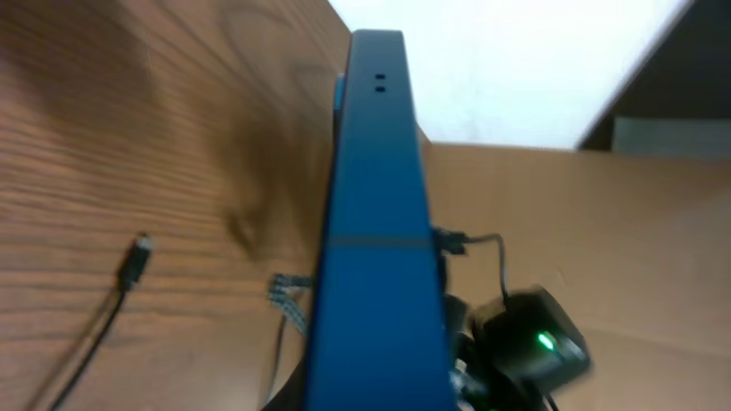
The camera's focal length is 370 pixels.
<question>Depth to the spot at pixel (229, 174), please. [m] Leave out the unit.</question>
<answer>0.318</answer>
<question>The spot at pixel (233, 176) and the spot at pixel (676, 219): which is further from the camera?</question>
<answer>spot at pixel (676, 219)</answer>
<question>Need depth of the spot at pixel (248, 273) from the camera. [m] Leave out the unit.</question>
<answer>0.360</answer>
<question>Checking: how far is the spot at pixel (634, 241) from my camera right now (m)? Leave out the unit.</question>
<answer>0.824</answer>
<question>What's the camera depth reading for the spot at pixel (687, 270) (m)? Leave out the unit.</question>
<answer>0.777</answer>
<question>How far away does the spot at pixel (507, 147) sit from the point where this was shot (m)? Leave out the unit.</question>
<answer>0.967</answer>
